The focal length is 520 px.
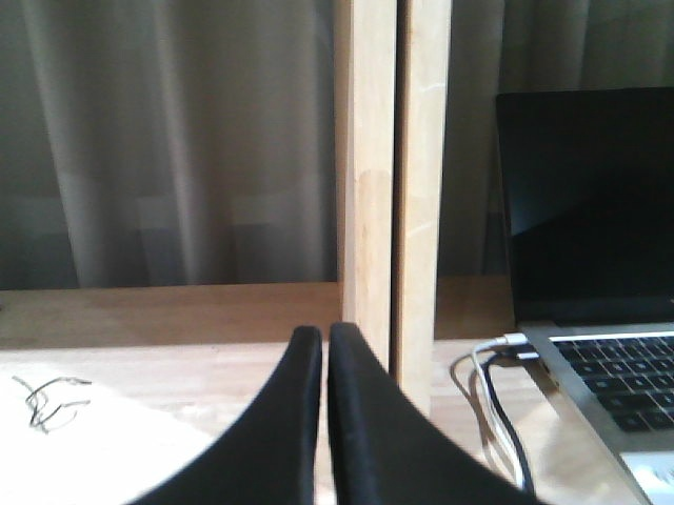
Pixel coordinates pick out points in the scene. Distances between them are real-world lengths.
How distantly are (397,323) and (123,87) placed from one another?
0.46 m

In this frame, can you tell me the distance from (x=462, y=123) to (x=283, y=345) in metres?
0.32

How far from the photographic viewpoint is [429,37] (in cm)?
23.1

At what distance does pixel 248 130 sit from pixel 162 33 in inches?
5.29

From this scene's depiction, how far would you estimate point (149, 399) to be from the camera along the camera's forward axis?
1.330ft

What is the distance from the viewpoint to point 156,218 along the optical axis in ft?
2.06

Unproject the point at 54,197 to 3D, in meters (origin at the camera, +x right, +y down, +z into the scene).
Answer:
(-0.318, -0.041, 0.617)

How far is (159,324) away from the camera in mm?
512

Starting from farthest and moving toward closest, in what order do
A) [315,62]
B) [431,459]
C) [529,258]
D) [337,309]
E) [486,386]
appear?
[315,62], [337,309], [529,258], [486,386], [431,459]

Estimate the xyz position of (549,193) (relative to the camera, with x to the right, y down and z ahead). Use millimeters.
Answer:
(212, -37, 498)

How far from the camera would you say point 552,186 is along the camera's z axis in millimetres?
499

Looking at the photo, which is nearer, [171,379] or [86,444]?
[86,444]

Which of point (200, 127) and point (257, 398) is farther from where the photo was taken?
point (200, 127)

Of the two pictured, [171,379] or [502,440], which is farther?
[171,379]

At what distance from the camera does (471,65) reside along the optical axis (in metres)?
0.57

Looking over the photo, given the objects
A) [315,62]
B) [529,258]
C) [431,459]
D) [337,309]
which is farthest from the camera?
[315,62]

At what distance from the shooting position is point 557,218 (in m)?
0.50

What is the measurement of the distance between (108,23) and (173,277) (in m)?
0.29

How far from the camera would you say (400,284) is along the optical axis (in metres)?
0.27

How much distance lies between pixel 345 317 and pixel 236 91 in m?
0.36

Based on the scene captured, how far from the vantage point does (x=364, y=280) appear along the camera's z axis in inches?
10.38

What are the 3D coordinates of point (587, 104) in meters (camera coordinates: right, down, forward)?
(0.256, -0.125, 0.515)

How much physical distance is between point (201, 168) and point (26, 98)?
7.97 inches
